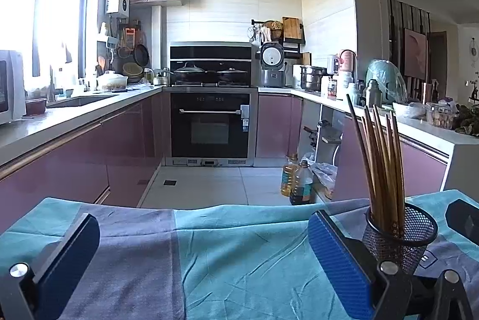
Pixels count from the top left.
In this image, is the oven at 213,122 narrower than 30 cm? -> No.
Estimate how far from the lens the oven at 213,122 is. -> 237.6 cm.
